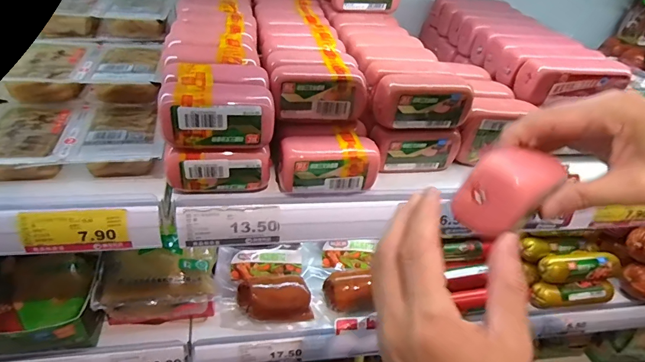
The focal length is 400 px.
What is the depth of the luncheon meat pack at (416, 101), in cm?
42.5
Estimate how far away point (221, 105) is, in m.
0.348
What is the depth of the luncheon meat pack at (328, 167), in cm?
40.6
